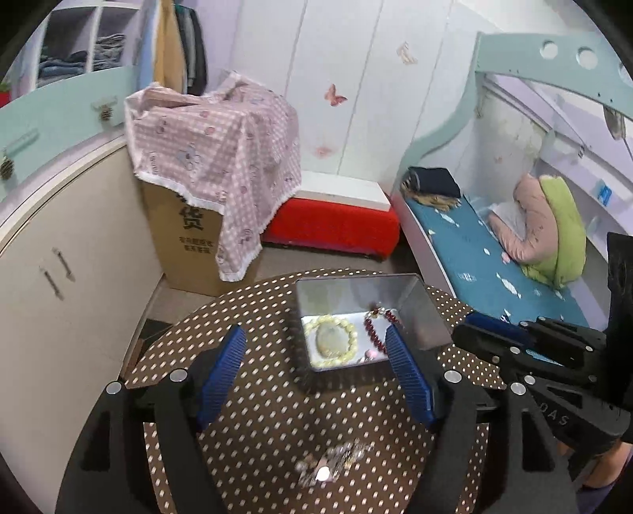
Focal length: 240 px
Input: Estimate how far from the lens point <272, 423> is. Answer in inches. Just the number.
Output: 7
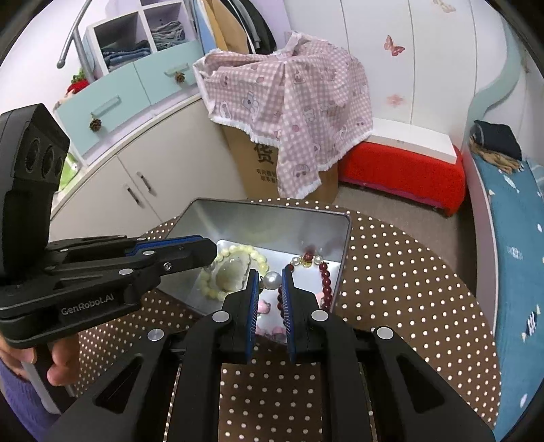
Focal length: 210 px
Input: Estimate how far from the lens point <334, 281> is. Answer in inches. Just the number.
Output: 7
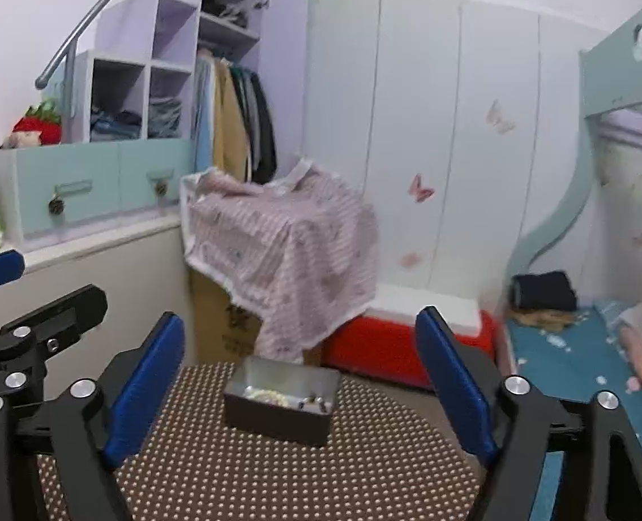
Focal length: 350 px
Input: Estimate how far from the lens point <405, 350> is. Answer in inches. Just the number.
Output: 58
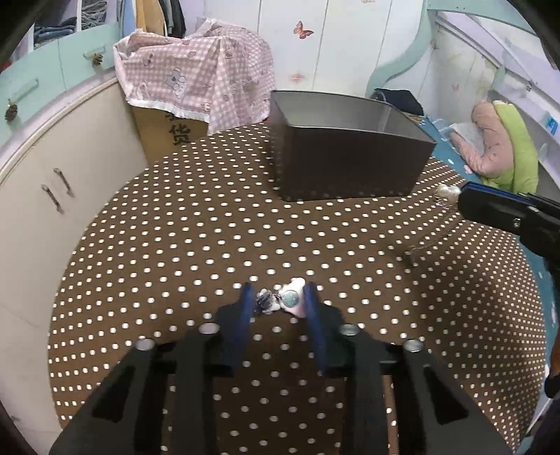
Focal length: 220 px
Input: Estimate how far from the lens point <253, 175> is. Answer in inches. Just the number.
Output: 8
